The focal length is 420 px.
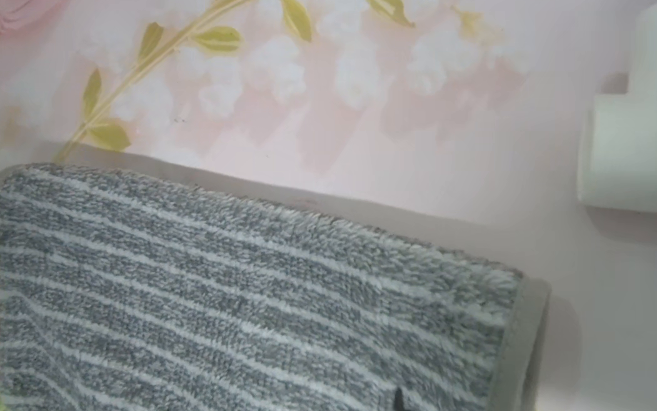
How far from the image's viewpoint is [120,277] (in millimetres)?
205

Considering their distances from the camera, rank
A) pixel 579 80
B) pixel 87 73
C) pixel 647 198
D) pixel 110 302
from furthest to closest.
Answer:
pixel 87 73
pixel 110 302
pixel 579 80
pixel 647 198

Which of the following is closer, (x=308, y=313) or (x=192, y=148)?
(x=308, y=313)

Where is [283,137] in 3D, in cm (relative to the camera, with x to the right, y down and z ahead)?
(-2.0, -3.0, 19.6)

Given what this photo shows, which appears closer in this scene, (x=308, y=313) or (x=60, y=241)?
(x=308, y=313)

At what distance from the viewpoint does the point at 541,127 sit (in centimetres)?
15.7

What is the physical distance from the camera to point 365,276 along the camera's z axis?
0.514ft

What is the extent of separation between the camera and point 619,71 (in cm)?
14.9

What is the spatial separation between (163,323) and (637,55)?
0.686ft

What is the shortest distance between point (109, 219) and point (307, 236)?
0.333 ft

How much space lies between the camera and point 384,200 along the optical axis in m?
0.176

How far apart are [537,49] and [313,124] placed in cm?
9.7

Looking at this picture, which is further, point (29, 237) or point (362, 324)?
point (29, 237)

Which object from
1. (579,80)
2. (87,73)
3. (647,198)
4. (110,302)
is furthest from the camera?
(87,73)

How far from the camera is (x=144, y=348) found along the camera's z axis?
0.656 ft

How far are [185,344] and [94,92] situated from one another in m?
0.144

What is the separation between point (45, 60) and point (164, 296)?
0.164 meters

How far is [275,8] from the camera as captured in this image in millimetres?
205

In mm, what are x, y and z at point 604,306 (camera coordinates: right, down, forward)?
(98, 33, 145)

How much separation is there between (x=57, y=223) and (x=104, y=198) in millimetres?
29

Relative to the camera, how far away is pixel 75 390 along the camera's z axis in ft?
0.681

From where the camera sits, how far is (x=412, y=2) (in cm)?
18.0

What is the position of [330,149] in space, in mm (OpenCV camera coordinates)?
(1, -23, 187)
